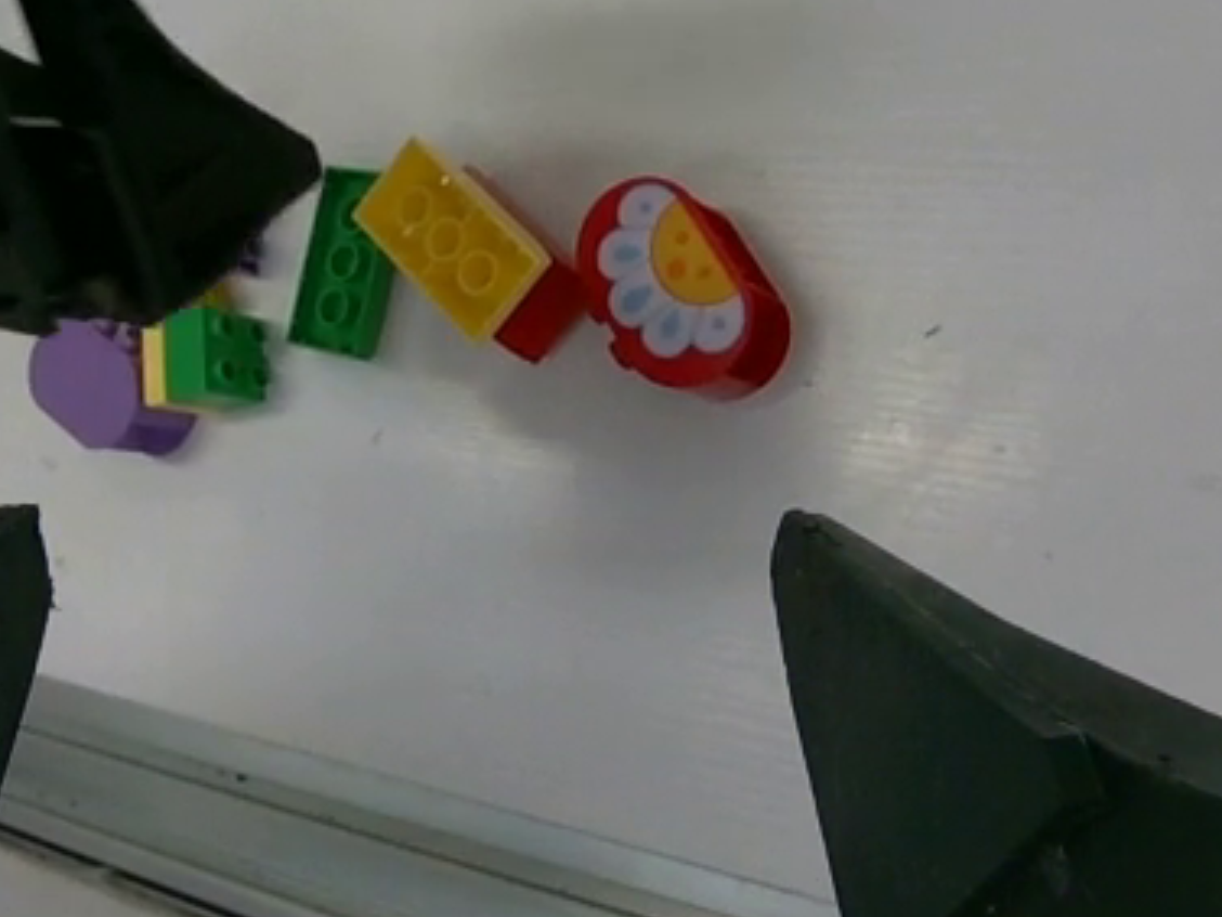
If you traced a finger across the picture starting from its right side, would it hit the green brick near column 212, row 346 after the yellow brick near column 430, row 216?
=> yes
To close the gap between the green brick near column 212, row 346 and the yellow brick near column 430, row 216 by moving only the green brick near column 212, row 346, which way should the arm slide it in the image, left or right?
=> right
